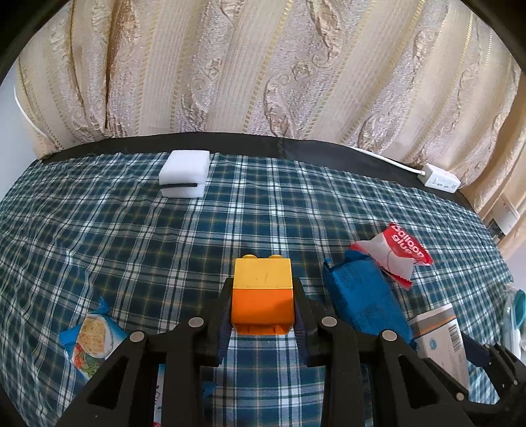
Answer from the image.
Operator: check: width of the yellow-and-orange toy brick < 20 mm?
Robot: no
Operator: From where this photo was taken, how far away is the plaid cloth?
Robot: Depth: 139 mm.
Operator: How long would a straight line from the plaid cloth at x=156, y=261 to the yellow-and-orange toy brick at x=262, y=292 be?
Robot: Roughly 91 mm.
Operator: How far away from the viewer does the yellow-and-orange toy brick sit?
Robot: It's 100 mm away.
